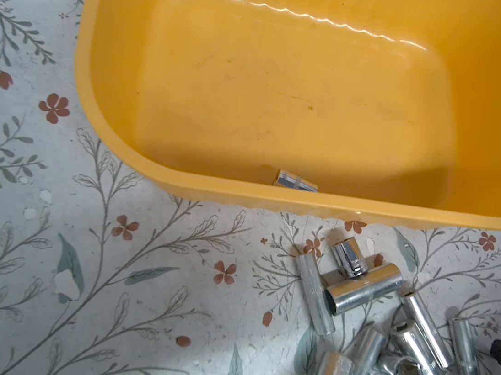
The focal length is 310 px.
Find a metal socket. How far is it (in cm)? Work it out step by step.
Position in the image: (365, 288)
Opposite edges: (327, 302), (400, 274)
Size in pixels = sqrt((400 - 327)^2 + (302 - 274)^2) = 78 px
True size ≈ 4.9 cm
Distance from the camera = focal length * true size / size in pixels = 310 * 4.9 / 78 = 19.5 cm
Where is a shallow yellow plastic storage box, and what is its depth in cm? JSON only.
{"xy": [358, 69], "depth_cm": 22.0}
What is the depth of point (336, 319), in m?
0.191
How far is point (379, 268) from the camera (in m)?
0.191
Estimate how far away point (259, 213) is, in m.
0.193
